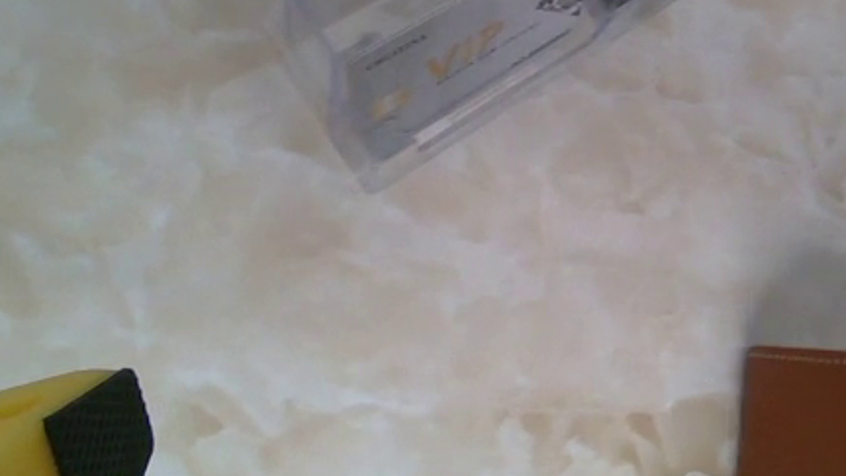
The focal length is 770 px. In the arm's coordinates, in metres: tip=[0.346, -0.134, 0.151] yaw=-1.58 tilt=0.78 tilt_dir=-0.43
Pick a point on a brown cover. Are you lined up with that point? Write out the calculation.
Brown cover: pixel (825, 410)
Where the gripper would land if lowered vertically: (339, 362)
Error right in the picture: about 0.133 m
Error up in the picture: about -0.012 m
Picture right, in the arm's axes = (cos(yaw), sin(yaw)) = (cos(-1.58), sin(-1.58)) = (-0.009, -1.000)
Picture up, in the arm's axes = (-sin(yaw), cos(yaw)) = (1.000, -0.009)
Move = error right * picture right + error up * picture up = 0.133 * (-0.009, -1.000) + (-0.012) * (1.000, -0.009) = (-0.013, -0.133) m
Target = tip + move = (0.346, -0.134) + (-0.013, -0.133) = (0.333, -0.267) m
Length of the move = sqrt((-0.013)^2 + (-0.133)^2) = 0.134 m
Lined up (within 0.02 m)? 0.134 >= 0.02, so no
